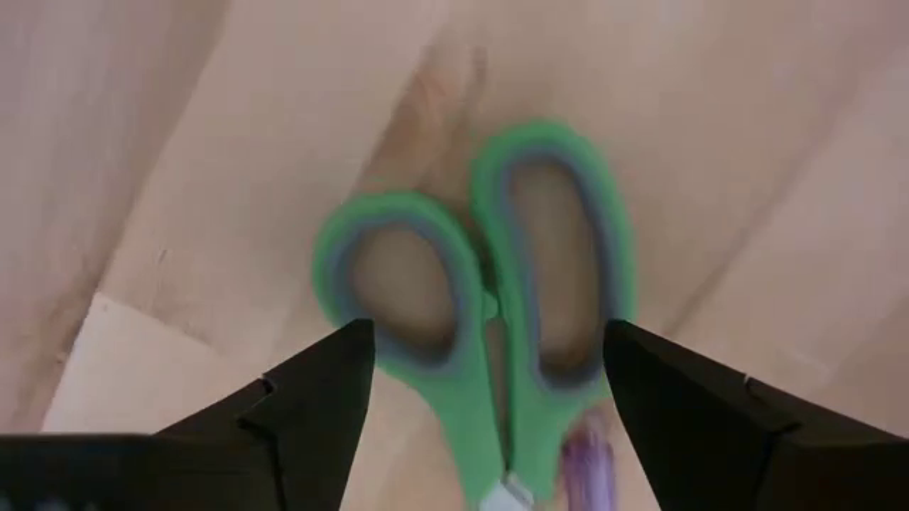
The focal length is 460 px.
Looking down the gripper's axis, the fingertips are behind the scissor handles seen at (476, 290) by 1.0 cm.
